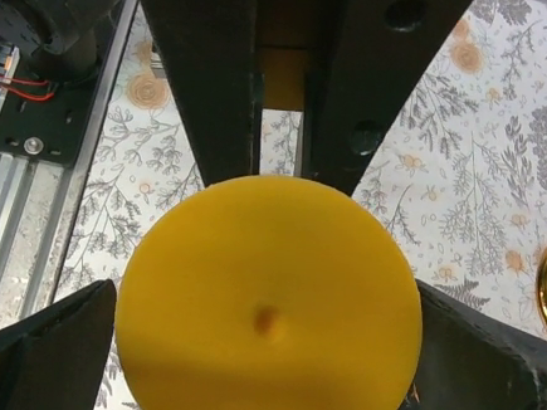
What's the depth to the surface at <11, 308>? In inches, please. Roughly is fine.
Approx. 15 inches.
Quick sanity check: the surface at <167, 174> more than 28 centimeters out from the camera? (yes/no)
Yes.
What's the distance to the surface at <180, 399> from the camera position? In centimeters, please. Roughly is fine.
Approx. 12 centimeters.
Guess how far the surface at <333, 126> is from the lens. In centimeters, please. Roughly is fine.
Approx. 11 centimeters.
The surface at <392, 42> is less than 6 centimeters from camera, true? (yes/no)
No.
